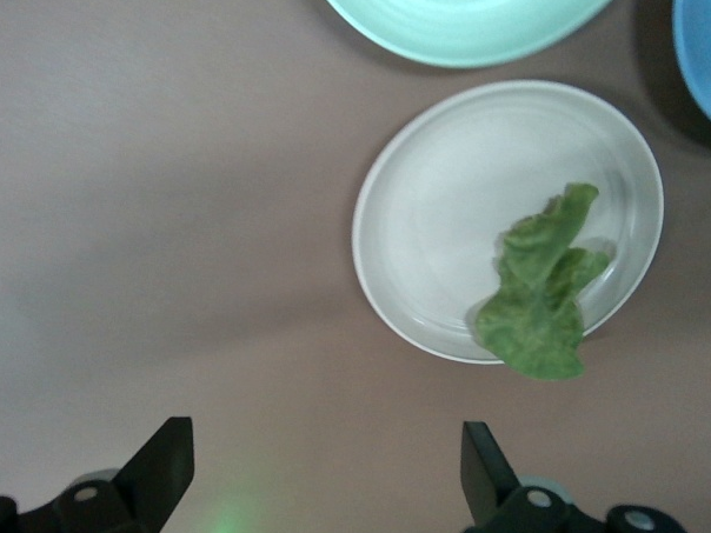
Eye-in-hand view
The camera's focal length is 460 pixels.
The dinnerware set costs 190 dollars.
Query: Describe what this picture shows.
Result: A green lettuce leaf lies partly over the edge of a white plate on a brownish-grey surface, with parts of a mint-green dish and a blue dish at the top and two black gripper jaws at the bottom.
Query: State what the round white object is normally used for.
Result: Serving food
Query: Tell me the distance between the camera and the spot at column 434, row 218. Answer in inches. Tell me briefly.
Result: It's about 12.5 in away.
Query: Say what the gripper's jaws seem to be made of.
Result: Black plastic or metal
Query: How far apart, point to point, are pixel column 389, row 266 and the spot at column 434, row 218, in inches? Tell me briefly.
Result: About 1.9 in.
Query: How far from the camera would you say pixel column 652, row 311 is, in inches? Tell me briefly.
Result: 13.7 in or so.
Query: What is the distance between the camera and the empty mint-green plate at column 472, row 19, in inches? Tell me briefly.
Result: Maybe 9.9 in.
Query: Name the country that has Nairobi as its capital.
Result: Nairobi is the capital of Kenya.
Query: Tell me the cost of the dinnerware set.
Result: 190 dollars
